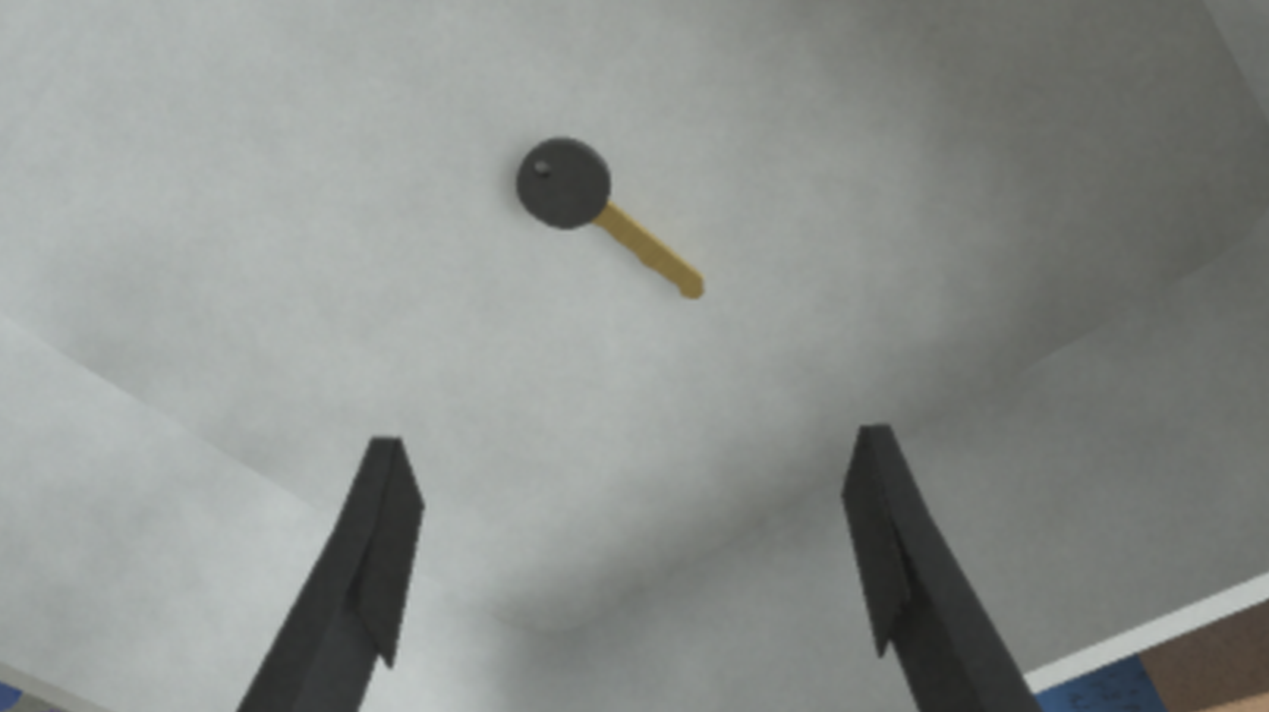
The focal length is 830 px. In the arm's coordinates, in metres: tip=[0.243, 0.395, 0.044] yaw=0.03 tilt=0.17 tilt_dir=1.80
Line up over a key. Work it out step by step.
Key: pixel (590, 203)
Going straight down, the gripper lands at: (640, 250)
Gap right in the image: about -0.012 m
Gap up in the image: about 0.013 m
Image right, in the arm's axes = (cos(yaw), sin(yaw)) = (cos(0.03), sin(0.03)) = (1.000, 0.030)
Image up, in the arm's axes = (-sin(yaw), cos(yaw)) = (-0.030, 1.000)
Move = gap right * image right + gap up * image up = -0.012 * (1.000, 0.030) + 0.013 * (-0.030, 1.000) = (-0.012, 0.013) m
Goal = tip + move = (0.243, 0.395) + (-0.012, 0.013) = (0.231, 0.408) m
Distance to move = sqrt((-0.012)^2 + 0.013^2) = 0.018 m
Lined up to begin with (within 0.02 m)? 0.018 < 0.02, so yes
